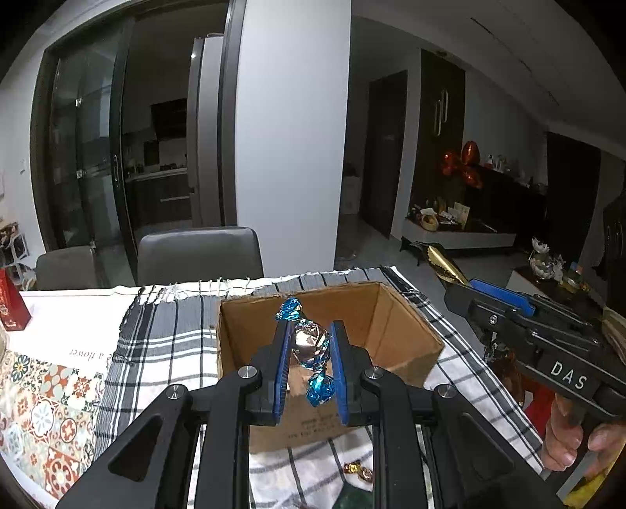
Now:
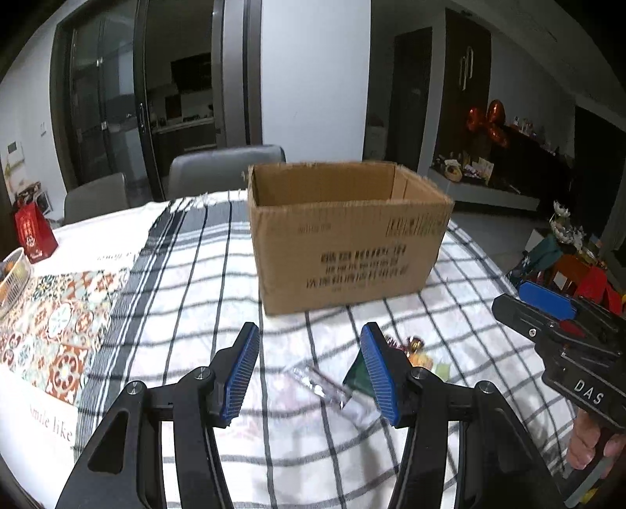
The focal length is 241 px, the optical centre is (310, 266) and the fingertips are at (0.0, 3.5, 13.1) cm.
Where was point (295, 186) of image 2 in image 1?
[268, 316]
